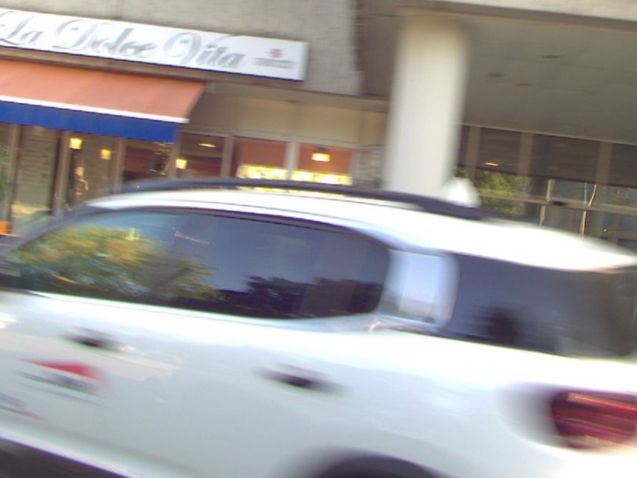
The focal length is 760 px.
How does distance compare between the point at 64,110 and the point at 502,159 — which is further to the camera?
the point at 502,159

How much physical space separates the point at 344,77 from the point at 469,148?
4509 millimetres

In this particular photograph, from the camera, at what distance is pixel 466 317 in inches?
99.2

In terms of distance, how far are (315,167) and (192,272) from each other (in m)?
11.6

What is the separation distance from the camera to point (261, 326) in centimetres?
272

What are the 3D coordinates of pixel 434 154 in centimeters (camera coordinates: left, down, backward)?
(-112, -79, -734)

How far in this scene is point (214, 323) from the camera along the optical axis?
112 inches

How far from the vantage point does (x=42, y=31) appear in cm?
1189

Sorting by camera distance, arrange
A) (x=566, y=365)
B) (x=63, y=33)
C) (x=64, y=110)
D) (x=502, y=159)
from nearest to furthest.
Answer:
(x=566, y=365) → (x=64, y=110) → (x=63, y=33) → (x=502, y=159)

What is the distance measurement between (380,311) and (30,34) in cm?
1105

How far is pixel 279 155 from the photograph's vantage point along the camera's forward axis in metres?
14.8

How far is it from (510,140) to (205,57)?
5667 millimetres

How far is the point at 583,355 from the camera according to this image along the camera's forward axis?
7.71 feet

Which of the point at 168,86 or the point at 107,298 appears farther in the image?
the point at 168,86

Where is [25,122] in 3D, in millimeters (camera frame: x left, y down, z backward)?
(4295, -1637, -10989)

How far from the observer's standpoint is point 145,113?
10.9 metres

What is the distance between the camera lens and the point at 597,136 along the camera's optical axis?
12.3 meters

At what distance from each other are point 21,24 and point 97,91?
5.69 feet

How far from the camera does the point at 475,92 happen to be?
10.3 meters

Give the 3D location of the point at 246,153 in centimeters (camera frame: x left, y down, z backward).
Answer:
(143, -162, -1497)

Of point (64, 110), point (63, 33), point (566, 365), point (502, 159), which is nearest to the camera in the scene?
point (566, 365)

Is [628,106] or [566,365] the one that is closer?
[566,365]

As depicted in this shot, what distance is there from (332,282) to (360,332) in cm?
21
